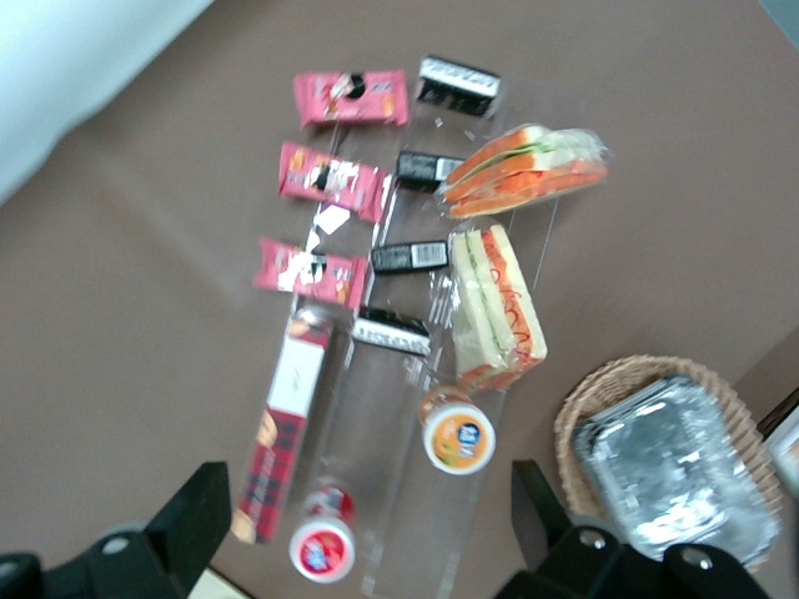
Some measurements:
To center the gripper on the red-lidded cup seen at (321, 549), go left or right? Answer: left
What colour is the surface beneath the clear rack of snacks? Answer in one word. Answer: Brown
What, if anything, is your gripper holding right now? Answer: Your gripper isn't holding anything.
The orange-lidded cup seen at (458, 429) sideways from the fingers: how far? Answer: 0.051 meters to the right
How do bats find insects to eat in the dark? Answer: Many bats use echolocation, making high-pitched calls and listening for the echoes.
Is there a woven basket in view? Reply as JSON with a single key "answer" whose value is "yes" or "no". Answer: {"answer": "yes"}
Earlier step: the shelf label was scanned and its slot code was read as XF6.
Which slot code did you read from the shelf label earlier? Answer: Slot code XF6
